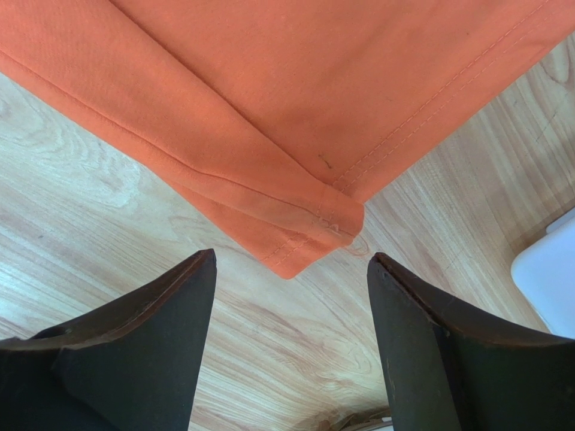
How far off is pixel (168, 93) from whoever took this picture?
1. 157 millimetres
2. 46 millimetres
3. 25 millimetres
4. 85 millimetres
1
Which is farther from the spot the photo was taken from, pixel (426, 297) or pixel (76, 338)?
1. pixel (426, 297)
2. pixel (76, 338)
1
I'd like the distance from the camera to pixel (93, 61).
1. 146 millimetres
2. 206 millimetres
1
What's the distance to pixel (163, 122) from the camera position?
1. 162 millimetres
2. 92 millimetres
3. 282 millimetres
1
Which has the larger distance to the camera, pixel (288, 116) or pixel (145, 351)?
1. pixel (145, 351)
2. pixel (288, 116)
2
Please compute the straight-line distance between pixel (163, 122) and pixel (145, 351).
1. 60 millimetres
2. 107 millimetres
2
